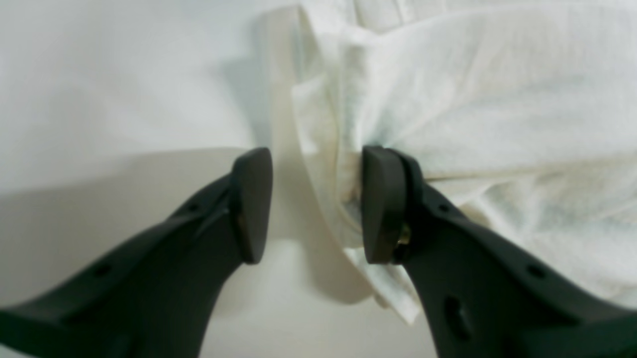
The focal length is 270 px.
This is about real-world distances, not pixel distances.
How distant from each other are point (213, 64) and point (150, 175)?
0.056 meters

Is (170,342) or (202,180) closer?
(170,342)

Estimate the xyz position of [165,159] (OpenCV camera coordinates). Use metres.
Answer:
(-0.069, -0.010, 0.118)

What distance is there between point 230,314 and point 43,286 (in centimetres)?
9.5

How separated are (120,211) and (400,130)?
0.432ft

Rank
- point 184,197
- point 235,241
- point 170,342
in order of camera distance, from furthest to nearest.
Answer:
point 184,197 > point 235,241 > point 170,342

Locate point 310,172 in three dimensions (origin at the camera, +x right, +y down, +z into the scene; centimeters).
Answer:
(-0.6, -0.4, 11.5)

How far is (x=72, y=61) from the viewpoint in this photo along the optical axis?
0.356 ft

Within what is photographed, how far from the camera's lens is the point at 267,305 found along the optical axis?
0.135 meters

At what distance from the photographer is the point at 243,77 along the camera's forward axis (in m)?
0.110

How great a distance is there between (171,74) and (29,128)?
69 millimetres

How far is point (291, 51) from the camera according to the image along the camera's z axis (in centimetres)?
10.8

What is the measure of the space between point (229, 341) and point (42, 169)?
0.120 meters

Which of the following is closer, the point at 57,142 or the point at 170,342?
the point at 170,342

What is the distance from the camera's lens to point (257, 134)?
4.52 inches

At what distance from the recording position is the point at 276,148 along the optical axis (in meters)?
0.116

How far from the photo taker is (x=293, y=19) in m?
0.107

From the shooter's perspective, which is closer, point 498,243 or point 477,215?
point 498,243

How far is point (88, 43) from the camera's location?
0.351 ft

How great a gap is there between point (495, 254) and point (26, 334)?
0.085 m

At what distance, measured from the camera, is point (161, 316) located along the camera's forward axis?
61 millimetres

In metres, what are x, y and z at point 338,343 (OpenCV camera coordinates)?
(0.007, 0.084, 0.140)

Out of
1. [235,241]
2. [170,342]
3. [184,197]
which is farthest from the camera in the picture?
[184,197]
